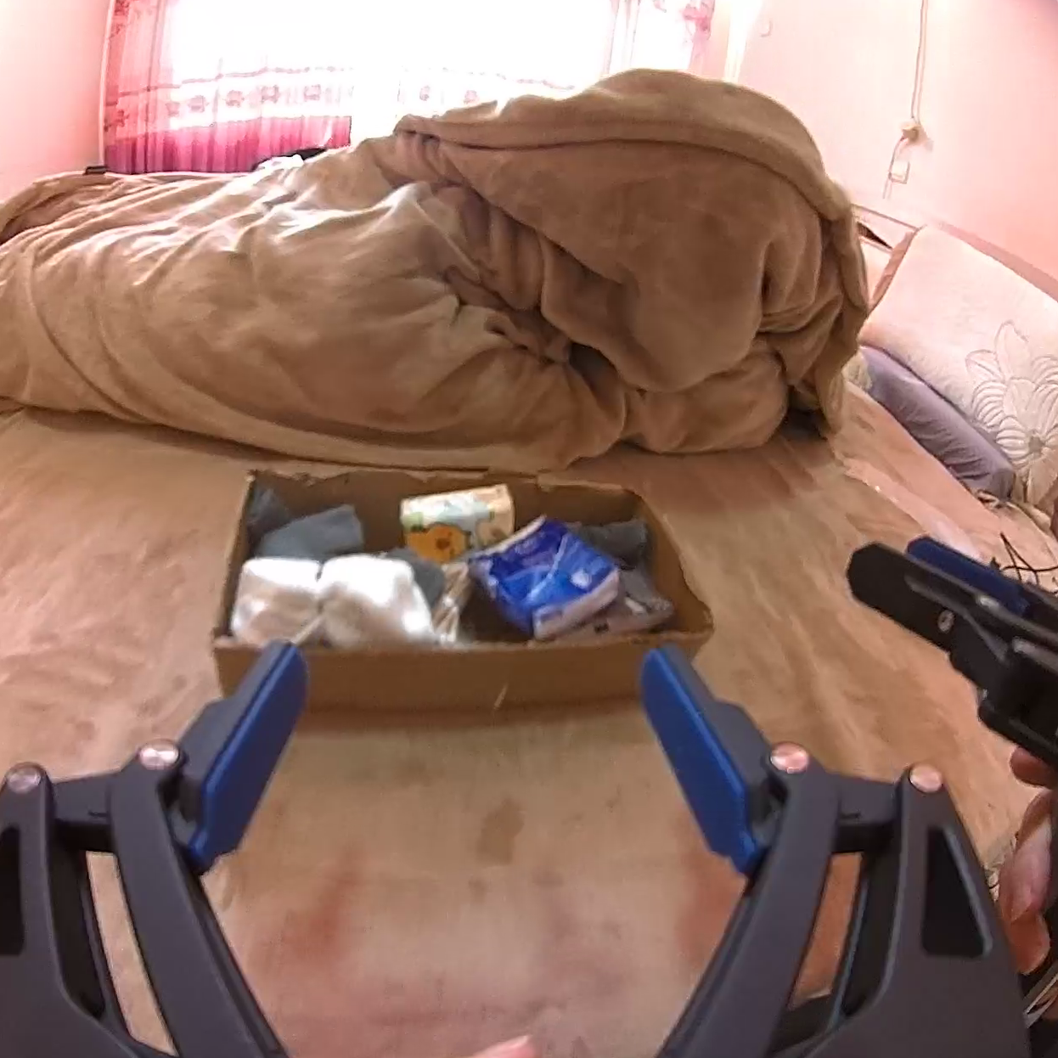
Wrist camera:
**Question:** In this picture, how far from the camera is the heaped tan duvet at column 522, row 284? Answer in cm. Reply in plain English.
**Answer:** The range from the camera to the heaped tan duvet at column 522, row 284 is 41.5 cm.

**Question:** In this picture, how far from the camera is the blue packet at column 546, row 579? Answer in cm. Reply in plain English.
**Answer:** The range from the camera to the blue packet at column 546, row 579 is 25.9 cm.

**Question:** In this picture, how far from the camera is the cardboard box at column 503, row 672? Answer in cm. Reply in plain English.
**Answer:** The range from the camera to the cardboard box at column 503, row 672 is 23.7 cm.

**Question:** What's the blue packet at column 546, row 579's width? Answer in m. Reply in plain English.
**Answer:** To fit around the blue packet at column 546, row 579, the fingers should spread 0.059 m.

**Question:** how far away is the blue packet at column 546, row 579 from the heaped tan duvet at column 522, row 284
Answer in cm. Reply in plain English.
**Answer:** The vector from the heaped tan duvet at column 522, row 284 to the blue packet at column 546, row 579 has a length of 27.9 cm.

